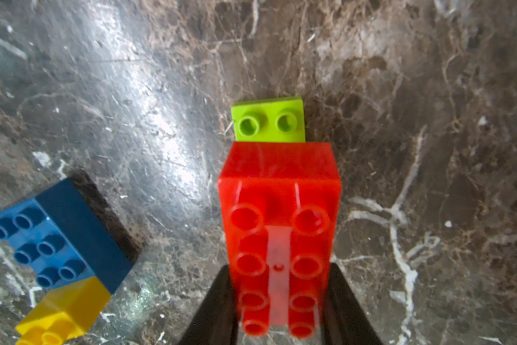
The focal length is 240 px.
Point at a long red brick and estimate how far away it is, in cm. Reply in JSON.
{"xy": [279, 187], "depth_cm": 6.3}
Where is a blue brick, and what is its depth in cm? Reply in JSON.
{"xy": [64, 239], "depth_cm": 12.1}
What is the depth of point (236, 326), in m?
0.09
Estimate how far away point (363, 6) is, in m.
0.10
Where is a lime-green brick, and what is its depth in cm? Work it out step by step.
Pixel: (268, 120)
Edges: (233, 122), (303, 119)
Size in the image = √((303 - 233)² + (122 - 119)²) = 70 px
Actual size ≈ 3.1 cm
Distance from the camera = focal length × actual size / size in the image = 240 × 3.1 / 70 = 10.6 cm
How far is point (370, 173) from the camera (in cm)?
12.3
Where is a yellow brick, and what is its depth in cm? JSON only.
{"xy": [60, 312], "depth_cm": 11.2}
